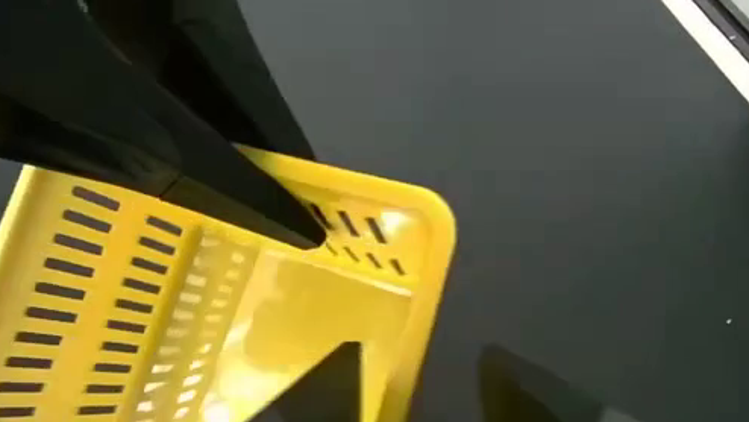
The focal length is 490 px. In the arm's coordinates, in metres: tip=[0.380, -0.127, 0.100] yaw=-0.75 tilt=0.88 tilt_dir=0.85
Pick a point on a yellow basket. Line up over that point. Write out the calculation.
Yellow basket: pixel (150, 318)
Going straight down, the gripper lands at: (424, 363)
Offset right in the image ≈ -0.089 m
Offset up in the image ≈ 0.033 m
Image right, in the arm's axes = (cos(yaw), sin(yaw)) = (cos(-0.75), sin(-0.75)) = (0.732, -0.682)
Image up, in the arm's axes = (-sin(yaw), cos(yaw)) = (0.682, 0.732)
Move = offset right × image right + offset up × image up = -0.089 × (0.732, -0.682) + 0.033 × (0.682, 0.732) = (-0.043, 0.085) m
New position = tip + move = (0.380, -0.127) + (-0.043, 0.085) = (0.337, -0.042) m
Distance to move = √((-0.043)² + 0.085²) = 0.095 m
Lined up before the move (within 0.02 m)? 0.095 ≥ 0.02, so no
